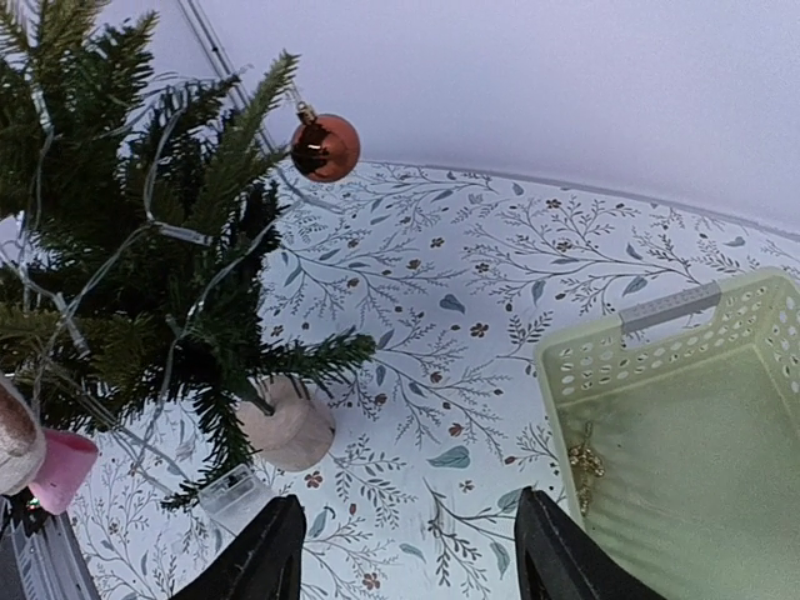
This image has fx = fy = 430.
[request] To keep clear of the tree at 106,161, should the operator jog the gripper to the right or left, as seen in the camera image?
[reply] Right.
[request] Is the strip of image to the left of the tree at 106,161 wider than the strip to its right?
[reply] No.
[request] Suppose you trimmed away the left half of the picture. Would most of the pale green basket at 693,411 remain?
[reply] Yes.
